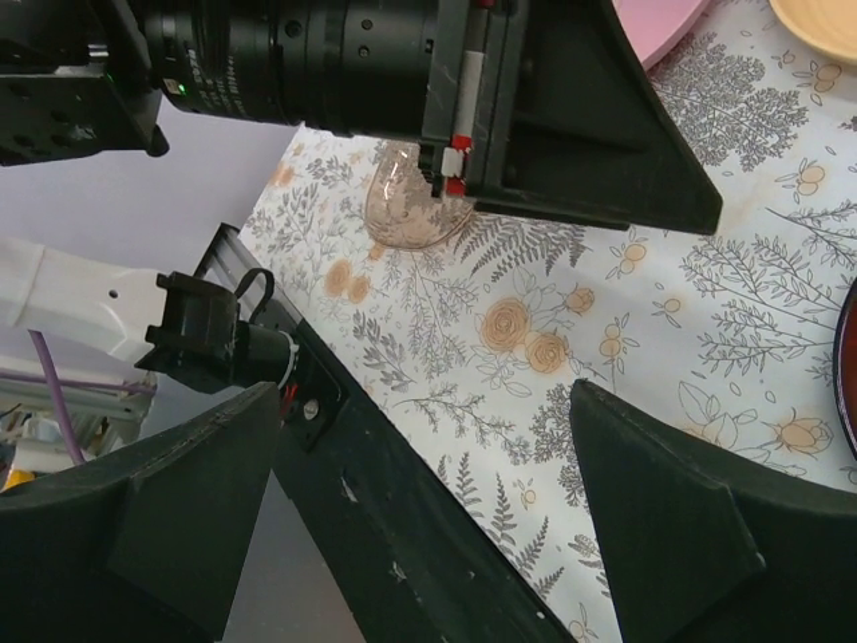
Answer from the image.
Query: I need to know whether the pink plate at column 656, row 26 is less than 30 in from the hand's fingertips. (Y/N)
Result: Y
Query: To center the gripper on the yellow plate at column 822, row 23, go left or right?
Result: right
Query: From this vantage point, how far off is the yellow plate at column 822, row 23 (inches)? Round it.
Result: approximately 11 in
